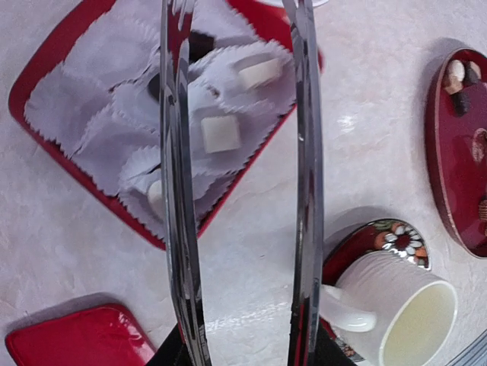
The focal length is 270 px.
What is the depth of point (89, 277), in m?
0.205
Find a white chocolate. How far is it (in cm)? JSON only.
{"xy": [221, 130], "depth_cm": 20.4}
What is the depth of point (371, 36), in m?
0.249
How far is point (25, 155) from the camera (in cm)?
19.3
